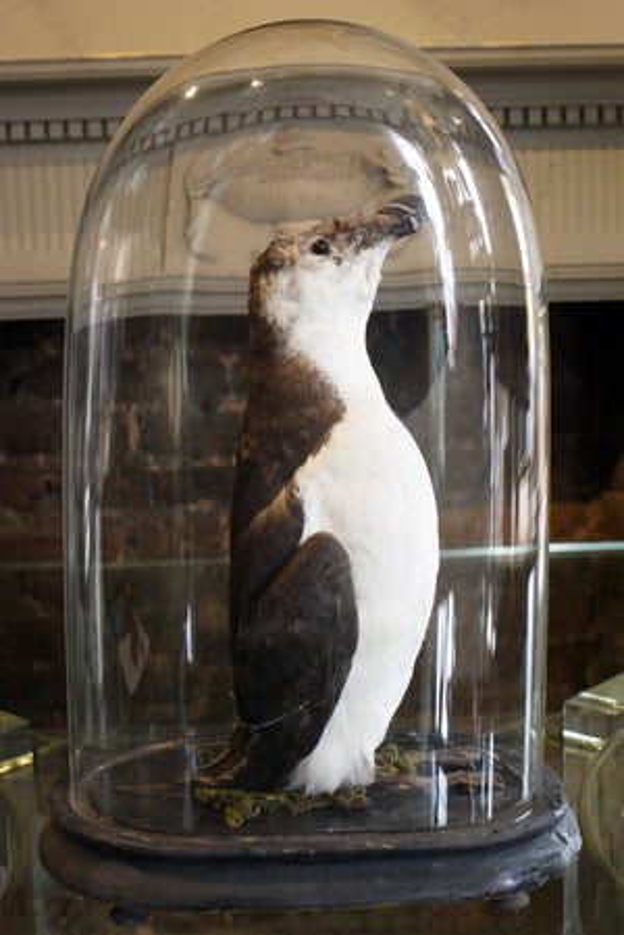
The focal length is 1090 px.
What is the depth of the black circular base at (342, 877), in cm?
46.0
